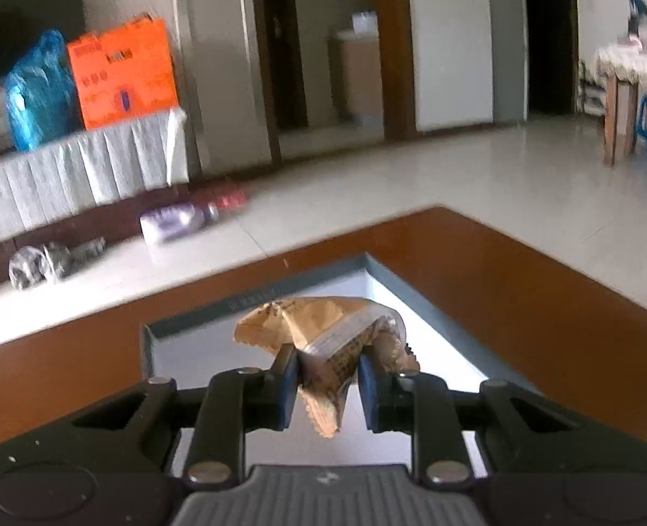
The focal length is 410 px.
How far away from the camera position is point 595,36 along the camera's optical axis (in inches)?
98.65

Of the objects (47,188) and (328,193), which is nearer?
(47,188)

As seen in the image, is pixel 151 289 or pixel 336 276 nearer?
pixel 336 276

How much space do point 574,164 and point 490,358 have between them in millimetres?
2231

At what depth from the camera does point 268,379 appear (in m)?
0.104

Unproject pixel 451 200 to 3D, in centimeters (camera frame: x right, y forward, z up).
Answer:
(52.0, 156.3, 25.5)

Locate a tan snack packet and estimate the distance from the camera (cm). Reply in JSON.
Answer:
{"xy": [331, 340], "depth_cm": 13.5}

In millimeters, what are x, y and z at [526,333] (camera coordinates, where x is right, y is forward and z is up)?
(140, 248, -49)

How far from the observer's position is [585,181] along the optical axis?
1640 millimetres

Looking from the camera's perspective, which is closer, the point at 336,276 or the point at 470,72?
the point at 336,276

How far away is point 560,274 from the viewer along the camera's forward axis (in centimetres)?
30.1

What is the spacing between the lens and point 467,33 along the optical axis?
217.3 centimetres

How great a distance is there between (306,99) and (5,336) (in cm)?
271.7

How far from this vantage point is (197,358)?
23.7 cm

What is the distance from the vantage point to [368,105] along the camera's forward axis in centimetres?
275.9

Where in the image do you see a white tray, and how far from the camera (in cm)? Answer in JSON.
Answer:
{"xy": [188, 346], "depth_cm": 24.3}

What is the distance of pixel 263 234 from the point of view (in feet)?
4.718

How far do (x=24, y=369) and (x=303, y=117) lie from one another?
3.076 m
